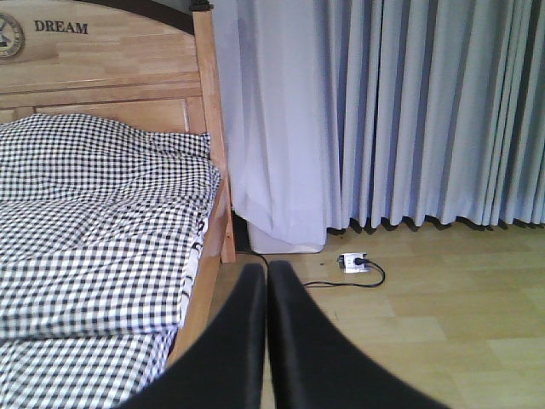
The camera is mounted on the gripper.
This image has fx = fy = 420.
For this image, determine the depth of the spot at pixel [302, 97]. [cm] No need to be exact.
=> Its depth is about 165 cm.
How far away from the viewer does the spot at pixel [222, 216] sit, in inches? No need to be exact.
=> Looks like 61 in.
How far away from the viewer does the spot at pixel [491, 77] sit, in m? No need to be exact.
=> It's roughly 1.74 m from the lens.
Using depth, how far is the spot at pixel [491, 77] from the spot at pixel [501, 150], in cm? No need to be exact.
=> roughly 31 cm
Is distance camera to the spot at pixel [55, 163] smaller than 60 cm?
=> no
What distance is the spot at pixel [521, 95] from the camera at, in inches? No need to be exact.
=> 69 in or so.
